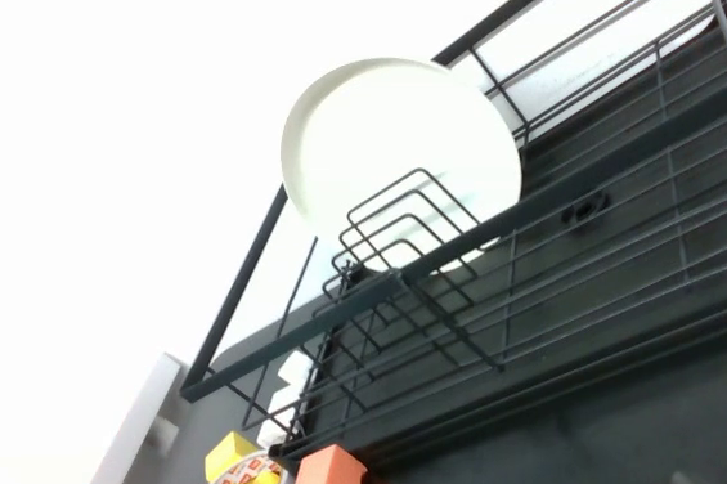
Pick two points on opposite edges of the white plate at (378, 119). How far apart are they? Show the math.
Real size ≈ 17.7 cm
Edges: (298, 207), (488, 101)
Size in the image = √((488 - 298)² + (207 - 101)²) = 218 px
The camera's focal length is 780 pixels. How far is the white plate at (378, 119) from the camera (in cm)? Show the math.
Depth = focal length · real size / size in the image = 780 · 17.7 / 218 = 63.3 cm
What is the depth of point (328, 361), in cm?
68.4
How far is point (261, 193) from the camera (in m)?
0.790
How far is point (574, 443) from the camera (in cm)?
44.1
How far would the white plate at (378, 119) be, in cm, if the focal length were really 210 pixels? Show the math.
Depth = focal length · real size / size in the image = 210 · 17.7 / 218 = 17.1 cm
